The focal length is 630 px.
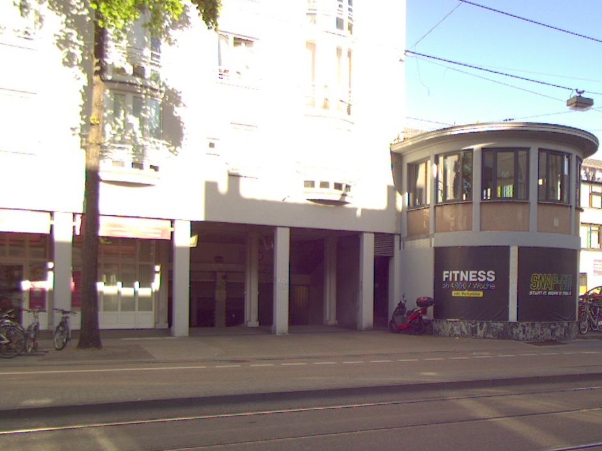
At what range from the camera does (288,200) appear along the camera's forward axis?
21.5 meters

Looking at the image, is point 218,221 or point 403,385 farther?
point 218,221

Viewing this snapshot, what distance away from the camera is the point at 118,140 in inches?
764

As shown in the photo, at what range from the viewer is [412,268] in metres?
22.2

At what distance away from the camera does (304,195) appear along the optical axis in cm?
2174

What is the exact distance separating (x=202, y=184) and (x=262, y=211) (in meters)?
2.11

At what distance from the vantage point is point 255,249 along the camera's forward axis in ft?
94.0

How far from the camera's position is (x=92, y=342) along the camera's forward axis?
15581 mm

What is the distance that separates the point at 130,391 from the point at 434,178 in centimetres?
1516

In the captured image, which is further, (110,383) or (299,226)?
(299,226)

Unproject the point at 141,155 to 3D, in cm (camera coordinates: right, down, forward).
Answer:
(-464, -195, 1960)

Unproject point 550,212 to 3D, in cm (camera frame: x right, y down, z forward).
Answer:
(817, -46, 1992)

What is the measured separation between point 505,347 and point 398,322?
5.65m

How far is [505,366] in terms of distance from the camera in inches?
441

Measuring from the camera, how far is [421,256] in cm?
2177

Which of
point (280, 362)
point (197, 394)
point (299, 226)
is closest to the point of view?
point (197, 394)

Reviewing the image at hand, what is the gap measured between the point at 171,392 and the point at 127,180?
39.3ft

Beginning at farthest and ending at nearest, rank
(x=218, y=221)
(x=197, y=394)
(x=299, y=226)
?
(x=299, y=226) > (x=218, y=221) > (x=197, y=394)

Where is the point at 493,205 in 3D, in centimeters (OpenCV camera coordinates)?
(622, -66, 1988)

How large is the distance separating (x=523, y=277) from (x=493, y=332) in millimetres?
1942

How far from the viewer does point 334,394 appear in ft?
29.6

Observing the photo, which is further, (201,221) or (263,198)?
(201,221)

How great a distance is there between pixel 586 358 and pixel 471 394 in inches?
200
